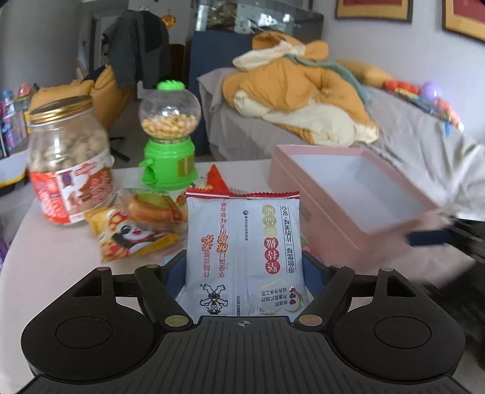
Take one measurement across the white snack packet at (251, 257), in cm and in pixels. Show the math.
True span ≈ 6.8 cm
Opposite edges: (186, 258), (301, 257)
Span in the image = √((301 − 186)² + (258 − 257)²) = 115 px
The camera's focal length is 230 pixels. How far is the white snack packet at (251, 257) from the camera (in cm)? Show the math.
Distance = focal length × true span / span in the image = 230 × 6.8 / 115 = 13.6 cm
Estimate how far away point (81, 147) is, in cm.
19.6
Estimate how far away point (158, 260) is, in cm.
20.6
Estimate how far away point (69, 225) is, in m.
0.217
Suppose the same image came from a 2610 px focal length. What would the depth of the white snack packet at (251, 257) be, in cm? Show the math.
Distance = focal length × true span / span in the image = 2610 × 6.8 / 115 = 154.3 cm
